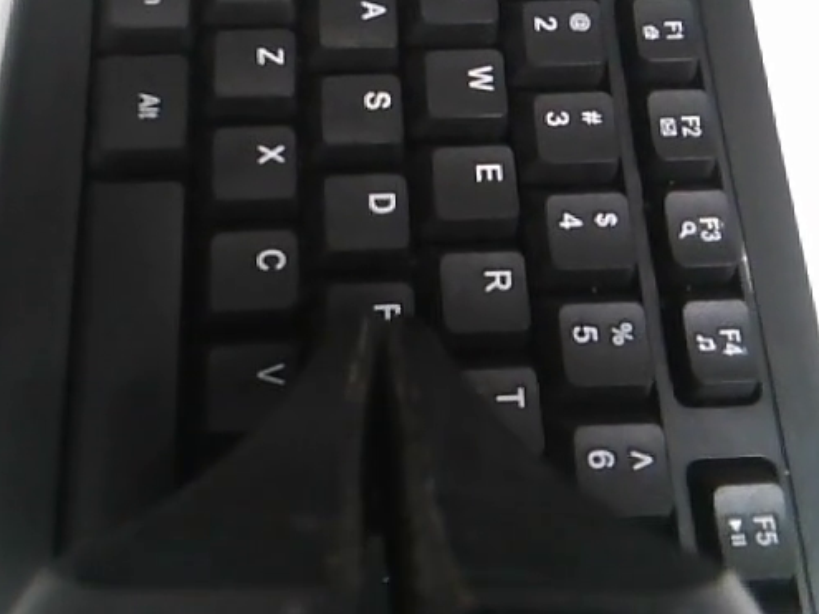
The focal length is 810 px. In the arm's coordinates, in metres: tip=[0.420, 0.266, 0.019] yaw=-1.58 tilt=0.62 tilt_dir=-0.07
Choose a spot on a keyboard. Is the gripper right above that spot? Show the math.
Keyboard: at (432, 73)
Spot straight below the gripper: (373, 416)
Offset right in the picture ~ 0.009 m
Offset up in the picture ~ 0.059 m
Picture right, in the arm's axes = (cos(yaw), sin(yaw)) = (cos(-1.58), sin(-1.58)) = (-0.009, -1.000)
Picture up, in the arm's axes = (-sin(yaw), cos(yaw)) = (1.000, -0.009)
Move = offset right * picture right + offset up * picture up = 0.009 * (-0.009, -1.000) + 0.059 * (1.000, -0.009) = (0.059, -0.010) m
New position = tip + move = (0.420, 0.266) + (0.059, -0.010) = (0.479, 0.256) m
Length of the move = sqrt(0.059**2 + (-0.010)**2) = 0.060 m
Lined up (within 0.02 m)? 0.060 >= 0.02, so no
